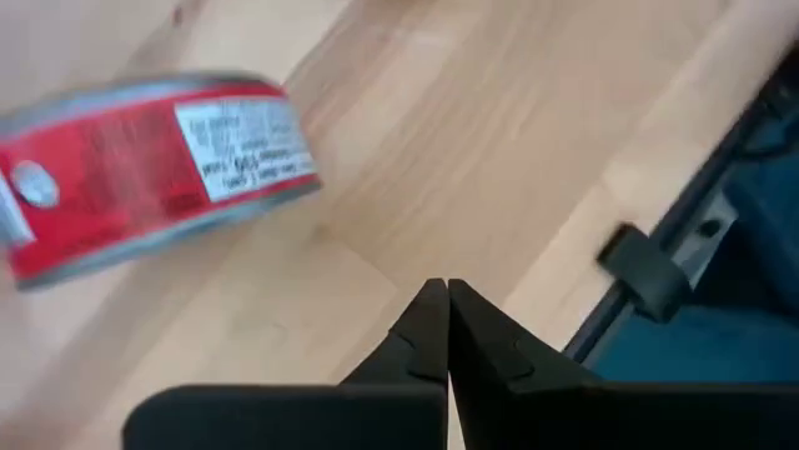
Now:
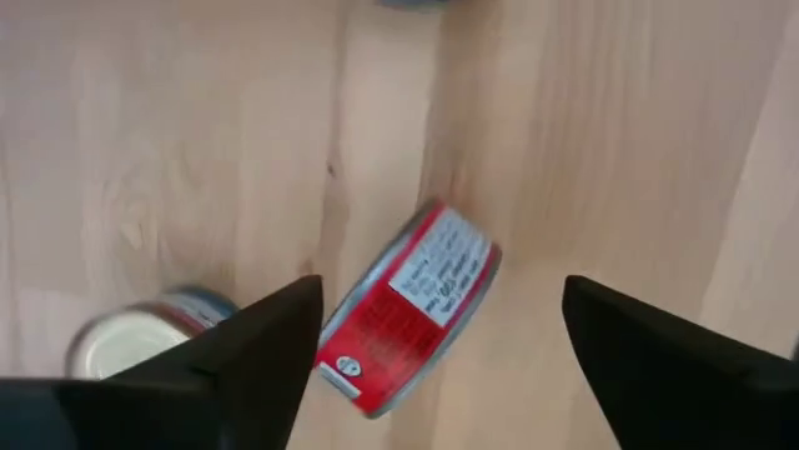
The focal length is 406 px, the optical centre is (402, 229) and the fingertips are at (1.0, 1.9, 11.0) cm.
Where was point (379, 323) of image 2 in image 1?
[125, 147]
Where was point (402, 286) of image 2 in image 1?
[190, 125]
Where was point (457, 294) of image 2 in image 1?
[253, 178]
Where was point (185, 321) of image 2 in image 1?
out of view
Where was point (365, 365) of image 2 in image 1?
[65, 192]
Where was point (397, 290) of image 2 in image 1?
[181, 124]
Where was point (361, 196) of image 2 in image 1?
[202, 60]
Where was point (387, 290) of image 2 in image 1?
[167, 115]
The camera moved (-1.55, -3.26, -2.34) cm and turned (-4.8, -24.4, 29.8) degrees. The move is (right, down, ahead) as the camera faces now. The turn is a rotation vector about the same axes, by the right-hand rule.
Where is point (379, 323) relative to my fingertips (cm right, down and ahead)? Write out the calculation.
Same point in image 1: (125, 147)
Lens distortion: small
Corrected for the turn = (125, 147) rotated by (4.8, 24.4, -29.8) degrees = (313, 215)
Shift in y = 215 - 323 = -108 px
Pixels from centre = 215 - 229 = -14 px
Depth = (focal length * move down - pixels from centre * move ahead) / shift = (406 * (-3.26) - (-14) * (-2.34)) / (-108) = (-1323.56 - 32.76) / (-108) = -1356.32 / (-108) = 12.6 cm
Right of the camera = (x - centre x) * depth / focal length = (379 - 402) * 12.6 / 406 = -0.7 cm
Down from the camera = (y - centre y) * depth / focal length = (323 - 229) * 12.6 / 406 = 2.9 cm
From the fingertips = (right, down, depth) - fingertips = (-0.7, 2.9, 12.6) - (1.0, 1.9, 11.0) = (-1.7, 1.0, 1.6) cm
Is that point where the fingertips would close? maybe
